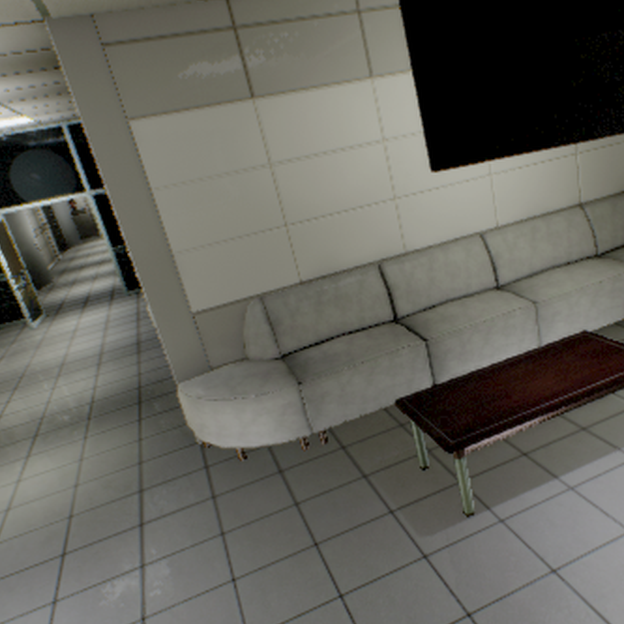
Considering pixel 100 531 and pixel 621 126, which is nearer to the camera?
pixel 621 126

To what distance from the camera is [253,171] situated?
5035mm

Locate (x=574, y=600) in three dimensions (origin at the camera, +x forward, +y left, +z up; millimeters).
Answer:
(2603, -1248, -1376)

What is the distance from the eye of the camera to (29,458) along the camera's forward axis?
6028 millimetres

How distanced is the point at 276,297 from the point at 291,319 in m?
0.23

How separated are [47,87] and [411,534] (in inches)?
257

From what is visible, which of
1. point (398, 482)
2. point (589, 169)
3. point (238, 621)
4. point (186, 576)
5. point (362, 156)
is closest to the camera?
point (238, 621)

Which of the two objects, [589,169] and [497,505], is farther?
[589,169]

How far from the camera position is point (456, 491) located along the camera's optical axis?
145 inches

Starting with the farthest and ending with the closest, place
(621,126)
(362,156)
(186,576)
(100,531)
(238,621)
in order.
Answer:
(362,156) > (100,531) > (186,576) > (238,621) > (621,126)

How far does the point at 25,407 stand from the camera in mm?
7512

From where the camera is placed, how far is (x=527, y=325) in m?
4.95

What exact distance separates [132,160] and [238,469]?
96.0 inches

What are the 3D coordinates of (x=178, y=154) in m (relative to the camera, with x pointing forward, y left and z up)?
(4.88, 0.95, 1.18)

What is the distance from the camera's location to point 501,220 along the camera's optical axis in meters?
5.67

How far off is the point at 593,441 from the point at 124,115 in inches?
159

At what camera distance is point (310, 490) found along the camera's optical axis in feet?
13.7

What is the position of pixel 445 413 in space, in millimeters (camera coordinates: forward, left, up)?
(3606, -839, -633)

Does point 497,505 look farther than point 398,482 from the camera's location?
No

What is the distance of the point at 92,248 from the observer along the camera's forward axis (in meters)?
23.2

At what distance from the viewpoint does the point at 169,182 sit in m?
4.91

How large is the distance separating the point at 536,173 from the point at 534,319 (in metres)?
1.60

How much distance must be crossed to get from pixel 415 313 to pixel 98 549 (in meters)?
3.04
